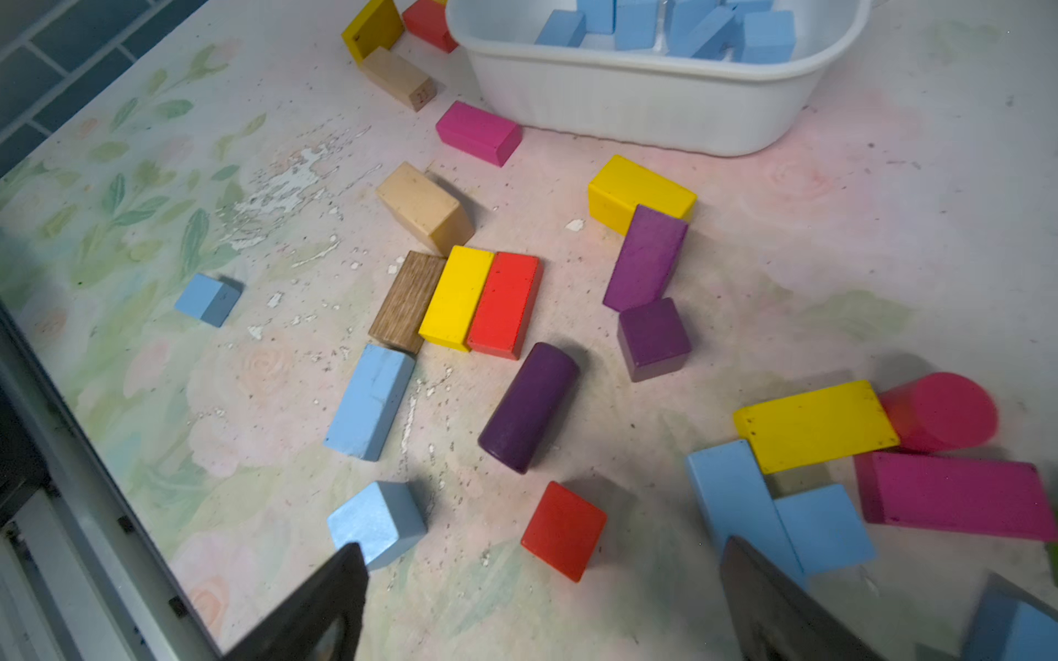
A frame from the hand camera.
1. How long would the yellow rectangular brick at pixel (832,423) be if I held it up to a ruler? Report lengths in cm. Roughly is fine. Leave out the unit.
6
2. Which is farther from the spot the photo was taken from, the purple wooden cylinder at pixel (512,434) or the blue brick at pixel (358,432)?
blue brick
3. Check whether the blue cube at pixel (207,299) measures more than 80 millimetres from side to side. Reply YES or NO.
NO.
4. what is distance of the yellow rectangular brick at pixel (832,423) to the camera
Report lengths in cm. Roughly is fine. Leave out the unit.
17
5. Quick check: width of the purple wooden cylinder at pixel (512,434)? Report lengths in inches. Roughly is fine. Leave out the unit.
1
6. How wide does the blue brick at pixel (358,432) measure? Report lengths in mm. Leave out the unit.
32
